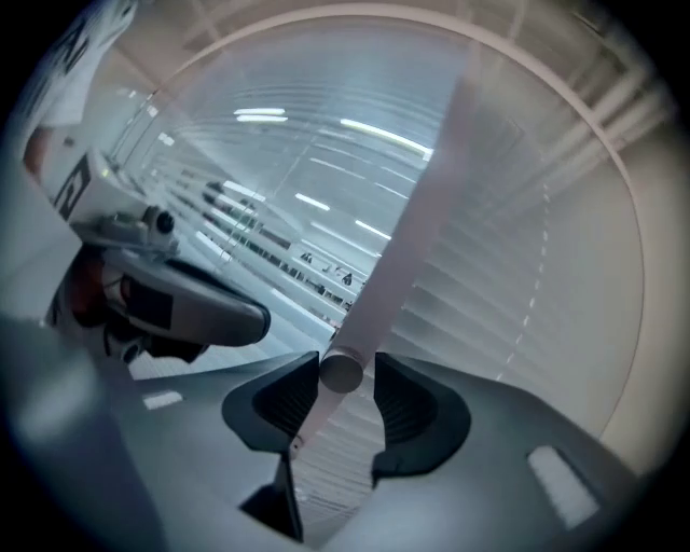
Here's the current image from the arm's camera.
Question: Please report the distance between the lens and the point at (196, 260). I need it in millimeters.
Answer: 168 millimeters.

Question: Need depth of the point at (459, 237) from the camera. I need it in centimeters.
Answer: 13.2 centimeters.

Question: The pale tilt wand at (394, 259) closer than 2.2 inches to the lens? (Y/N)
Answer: N.

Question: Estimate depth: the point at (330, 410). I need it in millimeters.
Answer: 108 millimeters.

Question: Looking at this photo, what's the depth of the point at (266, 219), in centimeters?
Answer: 16.4 centimeters.

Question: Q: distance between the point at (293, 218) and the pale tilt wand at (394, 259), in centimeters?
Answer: 11.0 centimeters.

